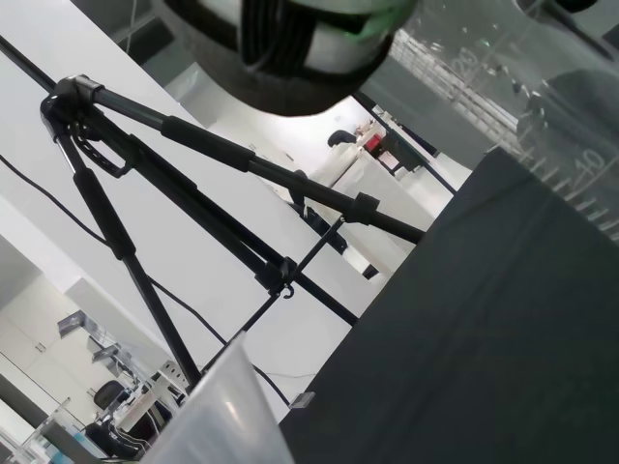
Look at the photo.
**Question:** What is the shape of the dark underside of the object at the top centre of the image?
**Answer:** It is rounded, with a curved lower edge.

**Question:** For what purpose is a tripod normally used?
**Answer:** Supporting a camera or other equipment

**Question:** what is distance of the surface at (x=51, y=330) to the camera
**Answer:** Maybe 660.7 cm.

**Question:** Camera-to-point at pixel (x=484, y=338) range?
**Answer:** 37.7 cm or so.

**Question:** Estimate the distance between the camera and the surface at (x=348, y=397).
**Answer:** Close to 49.3 cm.

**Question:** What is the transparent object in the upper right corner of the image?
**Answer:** A graduated clear container

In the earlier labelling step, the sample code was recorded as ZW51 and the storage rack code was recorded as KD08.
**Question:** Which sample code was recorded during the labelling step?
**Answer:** ZW51

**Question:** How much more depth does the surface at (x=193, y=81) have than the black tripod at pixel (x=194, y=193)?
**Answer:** 799.8 cm more distance.

